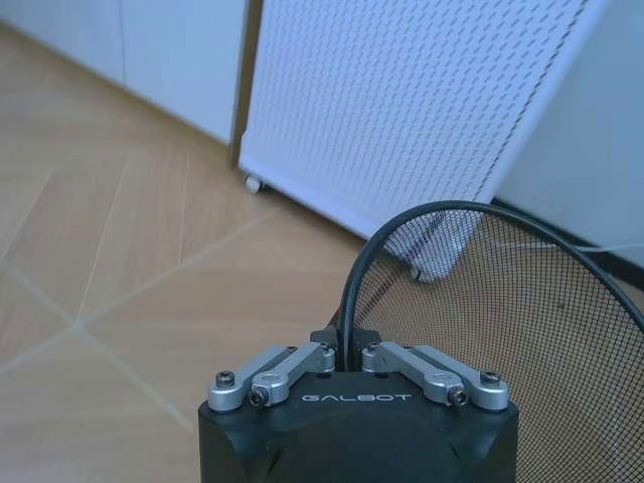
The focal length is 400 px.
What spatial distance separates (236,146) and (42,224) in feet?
1.515

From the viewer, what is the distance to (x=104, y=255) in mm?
717

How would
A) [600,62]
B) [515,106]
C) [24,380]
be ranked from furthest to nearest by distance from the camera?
[600,62]
[515,106]
[24,380]

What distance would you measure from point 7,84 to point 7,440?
3.657 ft

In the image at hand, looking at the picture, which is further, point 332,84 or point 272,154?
point 272,154

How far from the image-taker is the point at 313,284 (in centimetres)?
80.3

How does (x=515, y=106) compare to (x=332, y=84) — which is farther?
(x=332, y=84)

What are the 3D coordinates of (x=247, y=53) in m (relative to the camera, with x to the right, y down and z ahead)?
(-0.170, -0.422, 0.859)

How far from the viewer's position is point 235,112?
949mm

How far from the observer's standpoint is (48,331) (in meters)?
0.574

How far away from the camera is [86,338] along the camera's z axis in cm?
58.0

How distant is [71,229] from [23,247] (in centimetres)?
8.4

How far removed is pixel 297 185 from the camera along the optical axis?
2.989 ft

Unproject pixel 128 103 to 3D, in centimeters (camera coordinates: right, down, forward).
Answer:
(-61.1, -44.7, 121.9)

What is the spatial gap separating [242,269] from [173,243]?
14.9 centimetres

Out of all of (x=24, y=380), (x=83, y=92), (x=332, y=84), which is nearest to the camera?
(x=24, y=380)

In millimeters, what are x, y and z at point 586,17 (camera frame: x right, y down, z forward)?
(359, -315, 539)

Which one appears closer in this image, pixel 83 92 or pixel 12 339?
pixel 12 339

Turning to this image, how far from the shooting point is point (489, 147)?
0.663 m

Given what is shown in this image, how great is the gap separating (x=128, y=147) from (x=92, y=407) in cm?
73.4

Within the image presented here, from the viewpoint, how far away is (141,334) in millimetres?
611

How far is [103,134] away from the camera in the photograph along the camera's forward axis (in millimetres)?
1047

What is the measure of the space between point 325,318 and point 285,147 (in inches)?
15.52
